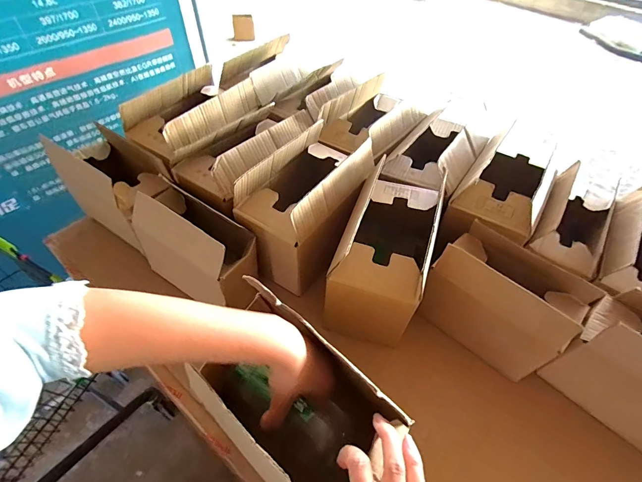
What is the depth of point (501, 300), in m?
0.450
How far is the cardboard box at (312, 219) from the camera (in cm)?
59.8
